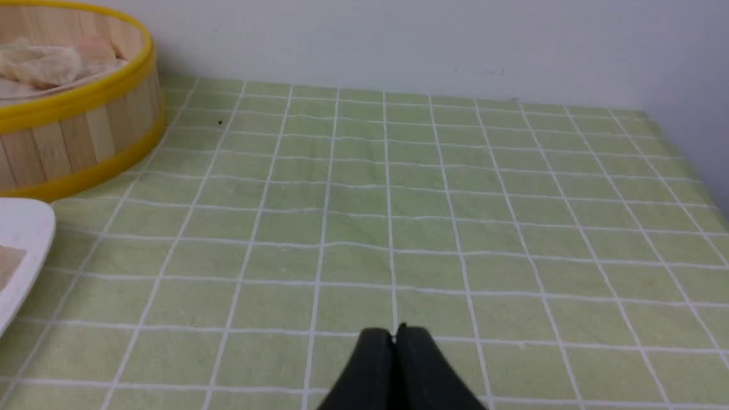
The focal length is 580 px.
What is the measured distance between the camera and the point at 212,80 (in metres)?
0.581

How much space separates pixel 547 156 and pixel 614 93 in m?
0.153

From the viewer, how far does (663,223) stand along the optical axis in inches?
17.58

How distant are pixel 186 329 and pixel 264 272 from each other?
0.062 meters

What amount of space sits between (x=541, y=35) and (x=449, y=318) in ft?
1.155

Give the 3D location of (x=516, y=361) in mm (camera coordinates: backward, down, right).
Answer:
(-318, 87, 84)

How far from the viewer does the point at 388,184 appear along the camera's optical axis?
0.457 meters

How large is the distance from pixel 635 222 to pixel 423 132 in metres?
0.195

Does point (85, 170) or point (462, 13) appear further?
point (462, 13)

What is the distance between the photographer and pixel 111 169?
418mm

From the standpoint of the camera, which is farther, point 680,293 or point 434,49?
point 434,49

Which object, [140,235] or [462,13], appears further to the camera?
[462,13]

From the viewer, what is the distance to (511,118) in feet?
1.893

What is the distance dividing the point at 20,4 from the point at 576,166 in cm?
50.2

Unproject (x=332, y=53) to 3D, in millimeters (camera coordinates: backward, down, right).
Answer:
(-584, -152, -32)

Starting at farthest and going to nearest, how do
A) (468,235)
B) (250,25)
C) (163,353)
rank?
(250,25) → (468,235) → (163,353)

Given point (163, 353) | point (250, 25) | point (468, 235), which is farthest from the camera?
point (250, 25)

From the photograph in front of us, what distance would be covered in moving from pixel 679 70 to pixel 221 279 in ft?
1.663

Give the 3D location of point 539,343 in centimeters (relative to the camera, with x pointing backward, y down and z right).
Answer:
(-33.2, 8.0, 10.1)

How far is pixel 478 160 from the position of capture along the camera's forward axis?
1.647 feet

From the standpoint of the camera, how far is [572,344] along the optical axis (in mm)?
110

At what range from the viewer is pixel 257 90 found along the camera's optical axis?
57.5 cm

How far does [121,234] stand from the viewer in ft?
1.226
